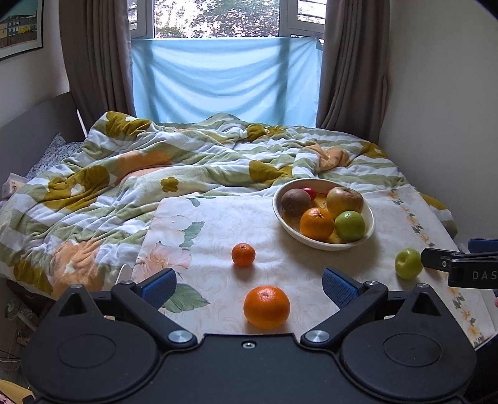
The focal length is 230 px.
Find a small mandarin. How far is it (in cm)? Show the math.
Location: (243, 254)
Opposite edges: (243, 242), (243, 268)
Apparent size = 268 - 242 = 26 px
True size ≈ 3.8 cm
Distance from the camera = focal length · true size / apparent size = 230 · 3.8 / 26 = 33.6 cm
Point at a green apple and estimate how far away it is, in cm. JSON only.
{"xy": [408, 263], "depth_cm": 30.5}
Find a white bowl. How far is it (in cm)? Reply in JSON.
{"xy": [370, 214], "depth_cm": 40.2}
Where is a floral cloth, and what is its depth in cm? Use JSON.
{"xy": [218, 224], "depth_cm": 42.0}
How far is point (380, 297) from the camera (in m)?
0.08
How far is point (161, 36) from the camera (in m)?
1.12
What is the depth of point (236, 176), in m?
0.85
